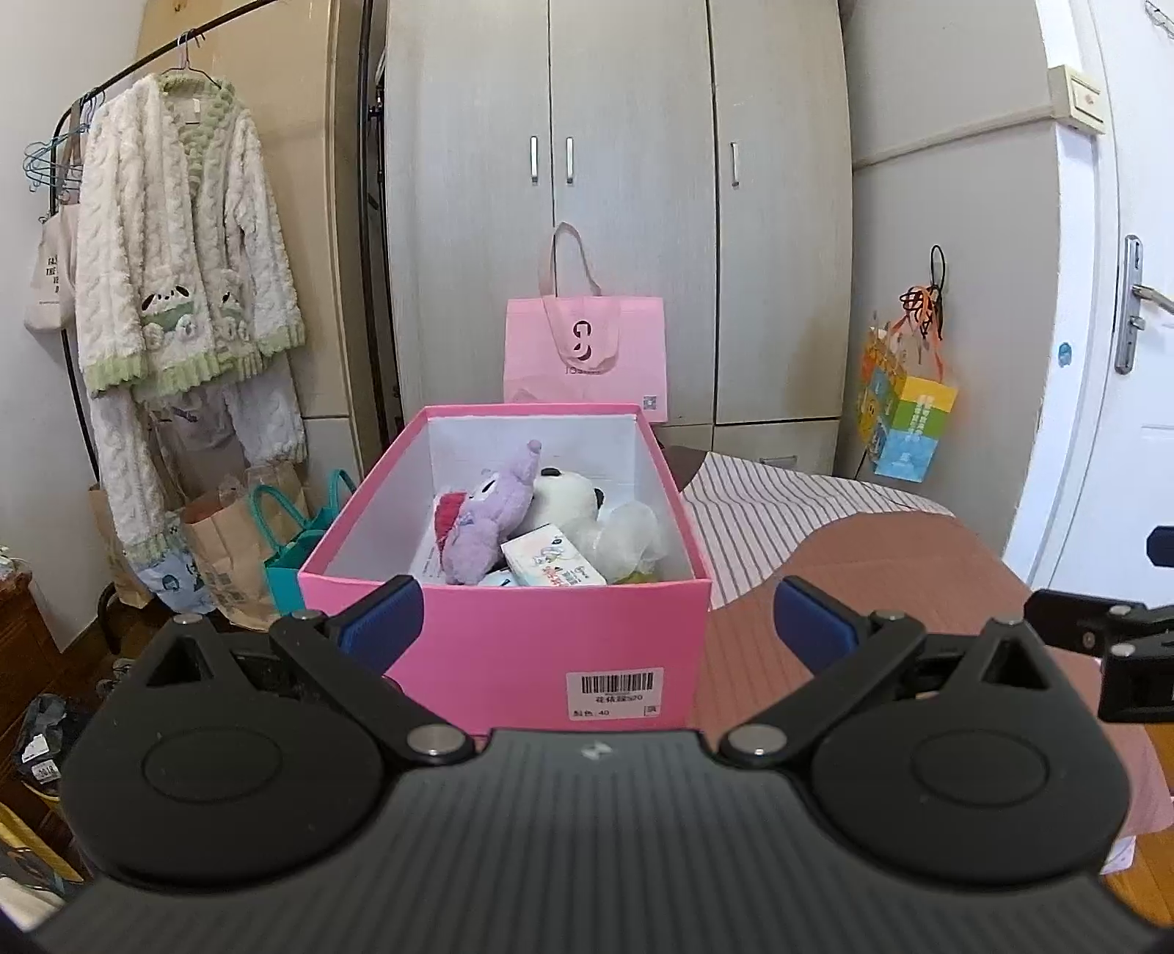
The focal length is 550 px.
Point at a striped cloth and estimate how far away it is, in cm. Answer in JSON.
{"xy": [752, 511], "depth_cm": 54.4}
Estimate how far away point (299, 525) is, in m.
1.135
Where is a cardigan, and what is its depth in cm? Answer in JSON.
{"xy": [185, 282], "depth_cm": 77.1}
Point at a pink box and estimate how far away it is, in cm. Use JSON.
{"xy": [515, 657], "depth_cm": 25.4}
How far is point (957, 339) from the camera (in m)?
0.806
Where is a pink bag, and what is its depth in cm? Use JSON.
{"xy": [588, 349], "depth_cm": 105.2}
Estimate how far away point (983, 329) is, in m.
0.727
